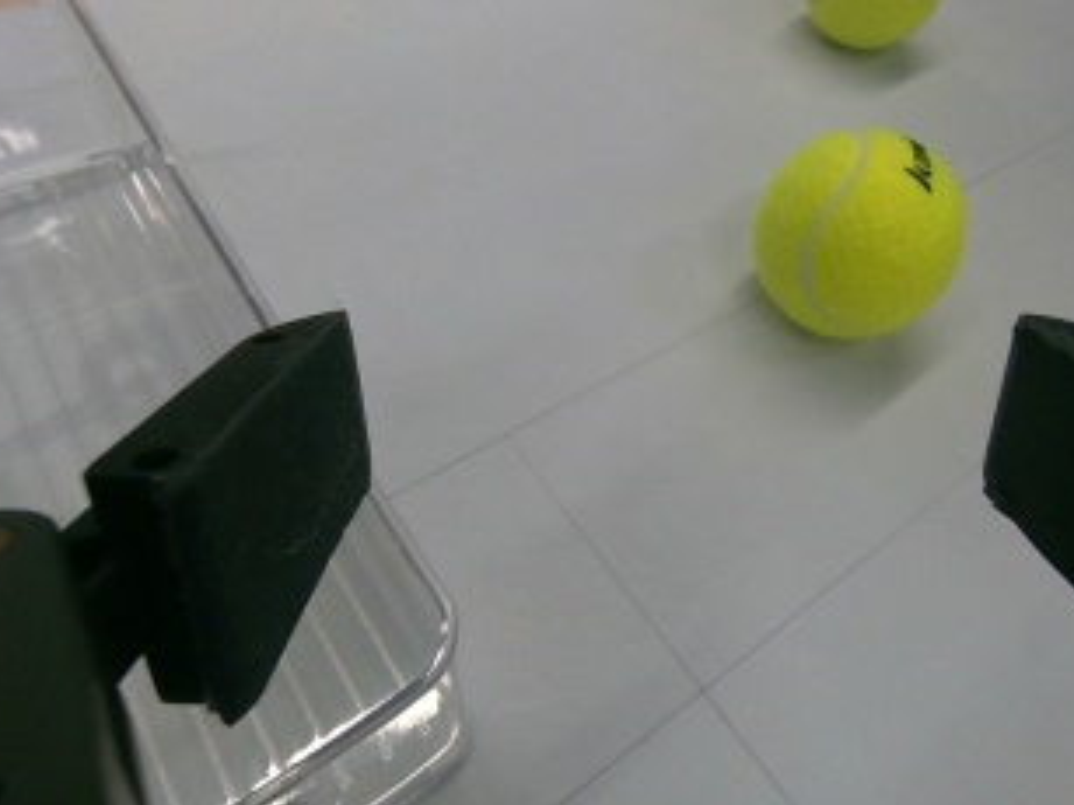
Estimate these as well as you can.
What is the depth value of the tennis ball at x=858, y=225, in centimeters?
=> 21.9 cm.
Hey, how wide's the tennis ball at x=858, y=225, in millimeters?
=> 61 mm.
